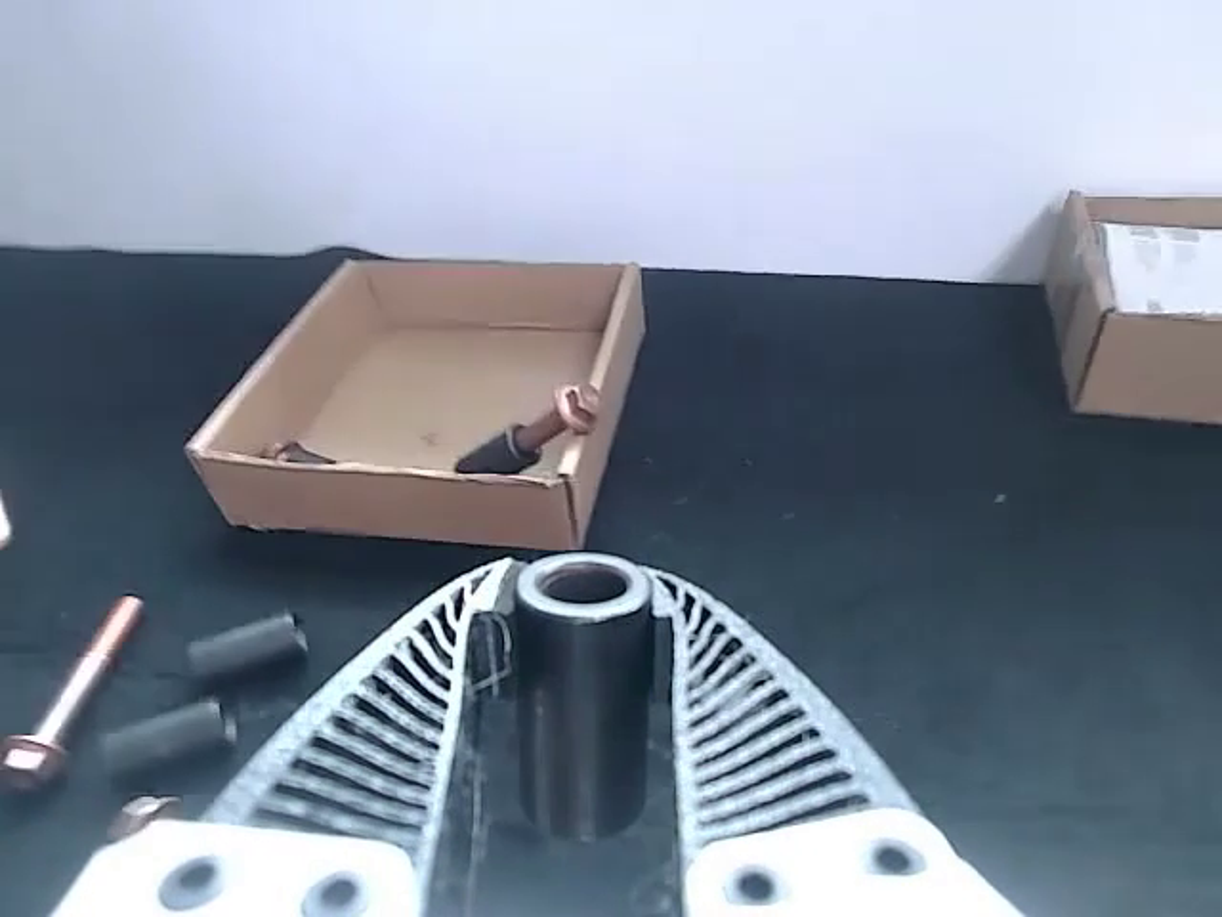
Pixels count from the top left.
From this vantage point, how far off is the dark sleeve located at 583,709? It's about 4.6 inches away.
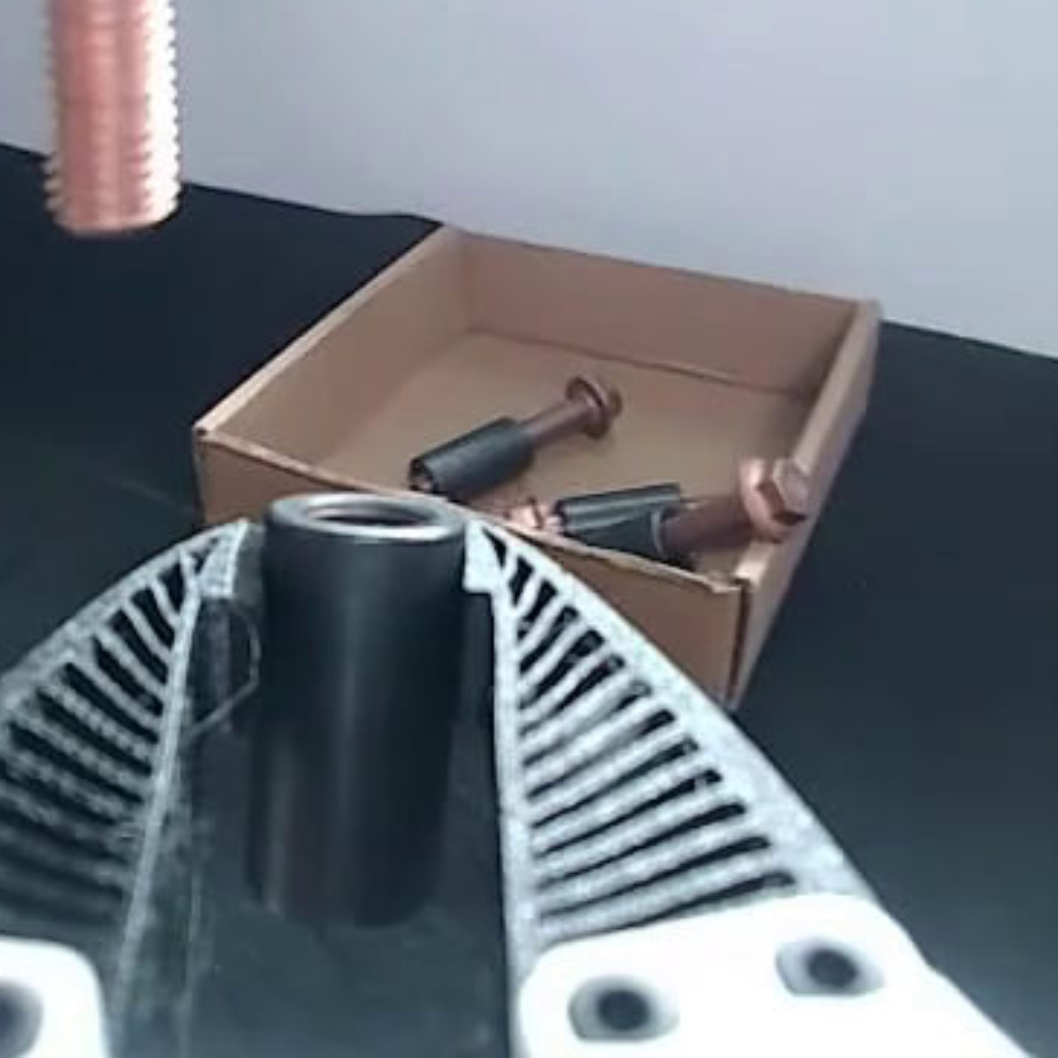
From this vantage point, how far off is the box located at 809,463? It's about 12.8 inches away.
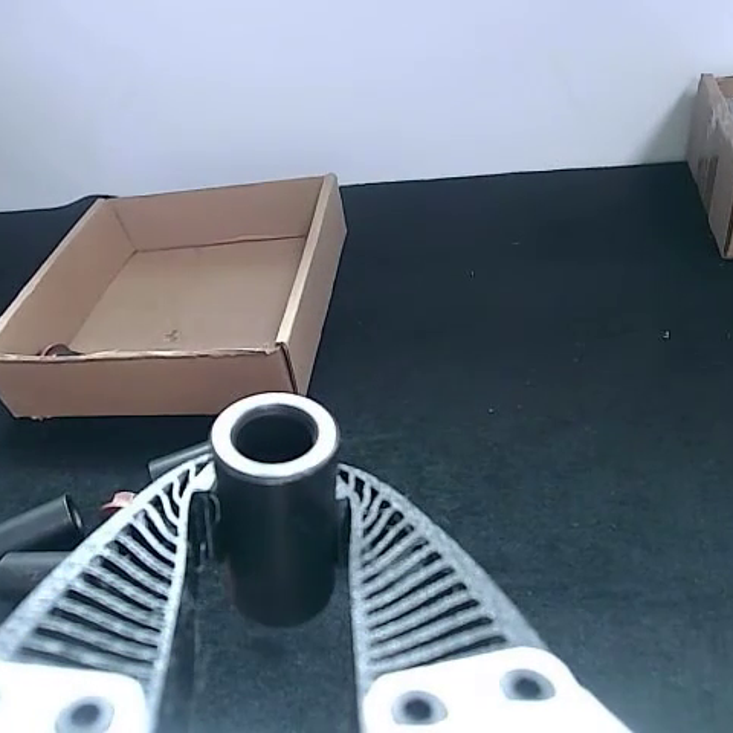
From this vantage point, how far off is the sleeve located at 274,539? It's about 4.3 inches away.
